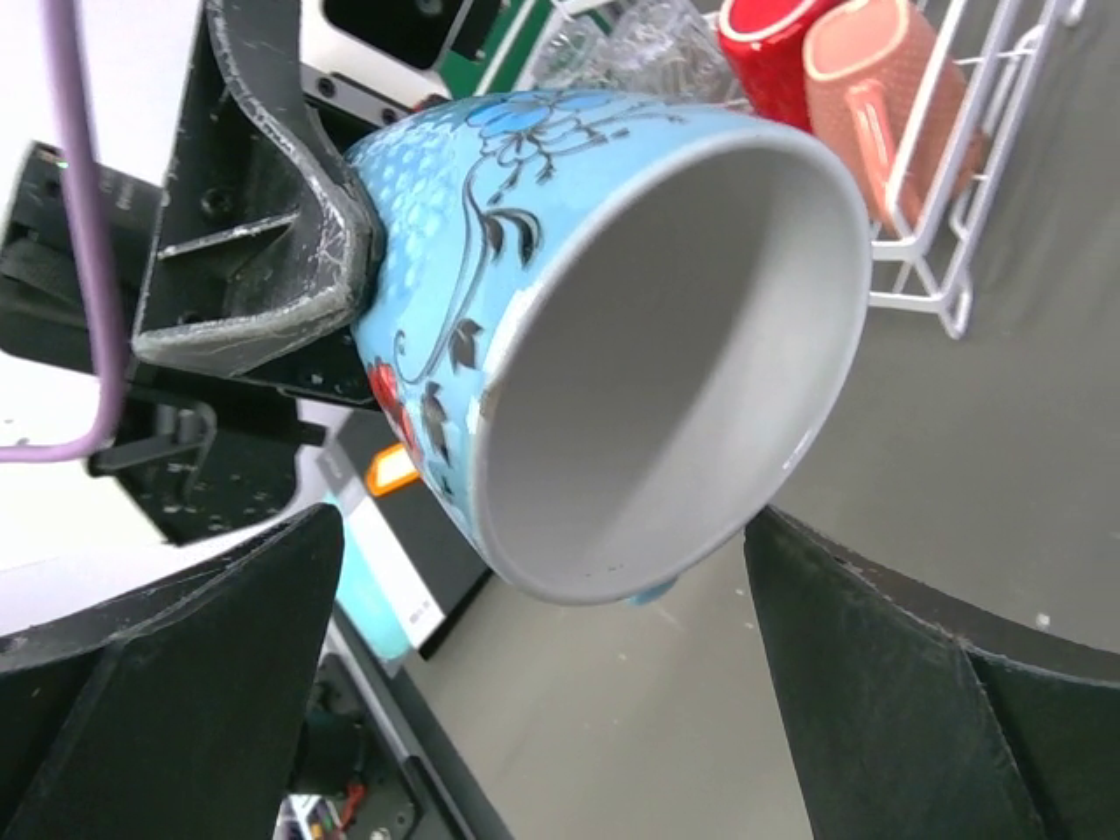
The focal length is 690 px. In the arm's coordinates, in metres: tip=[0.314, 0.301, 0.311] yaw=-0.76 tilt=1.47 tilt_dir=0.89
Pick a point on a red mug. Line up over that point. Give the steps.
Red mug: at (760, 30)
Going straight down, the gripper lands at: (896, 712)
Error right in the picture ≈ 0.053 m, after correcting for the viewing angle (in raw pixels, the point is left of the landing spot)
Error up in the picture ≈ 0.358 m
Picture right, in the arm's axes = (cos(yaw), sin(yaw)) = (cos(-0.76), sin(-0.76)) = (0.725, -0.689)
Picture up, in the arm's axes = (-sin(yaw), cos(yaw)) = (0.689, 0.725)
Move = error right × picture right + error up × picture up = 0.053 × (0.725, -0.689) + 0.358 × (0.689, 0.725) = (0.285, 0.223) m
Target = tip + move = (0.314, 0.301) + (0.285, 0.223) = (0.599, 0.524) m
Length of the move = √(0.285² + 0.223²) = 0.362 m
Lined up before moving (within 0.02 m)? 0.362 ≥ 0.02, so no
